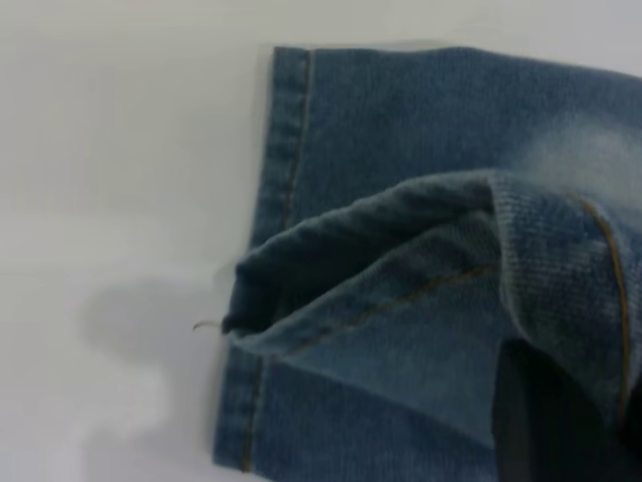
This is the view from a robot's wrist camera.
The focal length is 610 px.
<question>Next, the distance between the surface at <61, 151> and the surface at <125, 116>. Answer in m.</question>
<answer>Looks like 0.032 m.</answer>
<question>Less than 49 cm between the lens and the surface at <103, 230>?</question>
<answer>yes</answer>
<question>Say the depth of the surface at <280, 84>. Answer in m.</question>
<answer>0.301 m, roughly.</answer>
